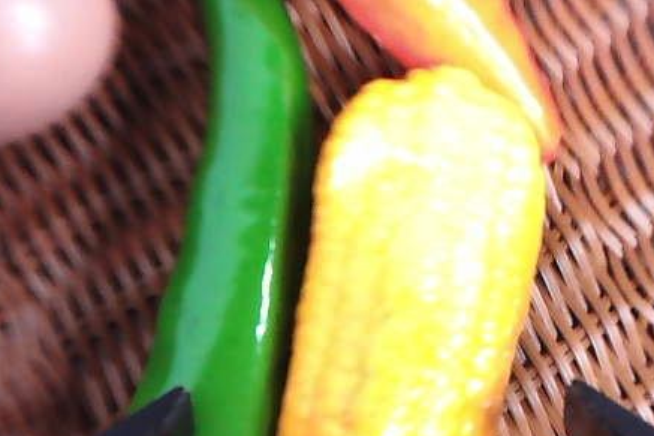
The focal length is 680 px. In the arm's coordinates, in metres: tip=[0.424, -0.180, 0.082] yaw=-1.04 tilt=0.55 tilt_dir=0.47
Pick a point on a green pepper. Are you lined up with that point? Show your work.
Green pepper: pixel (243, 253)
Going straight down, the gripper lands at: (386, 402)
Gap right in the picture ≈ -0.028 m
Gap up in the picture ≈ 0.029 m
Picture right, in the arm's axes = (cos(yaw), sin(yaw)) = (cos(-1.04), sin(-1.04)) = (0.506, -0.862)
Picture up, in the arm's axes = (-sin(yaw), cos(yaw)) = (0.862, 0.506)
Move = gap right × picture right + gap up × picture up = -0.028 × (0.506, -0.862) + 0.029 × (0.862, 0.506) = (0.011, 0.039) m
Target = tip + move = (0.424, -0.180) + (0.011, 0.039) = (0.435, -0.141) m
Distance to move = √(0.011² + 0.039²) = 0.041 m
Lined up (within 0.02 m)? 0.041 ≥ 0.02, so no
